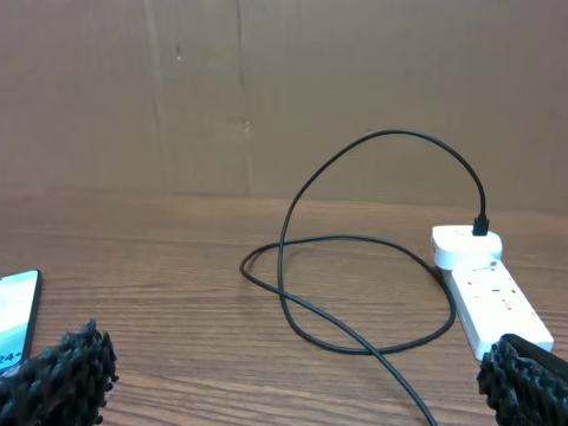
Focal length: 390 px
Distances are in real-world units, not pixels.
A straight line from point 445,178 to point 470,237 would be 217mm long.
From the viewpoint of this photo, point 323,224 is 556mm away.
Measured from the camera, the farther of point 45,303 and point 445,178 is point 445,178.
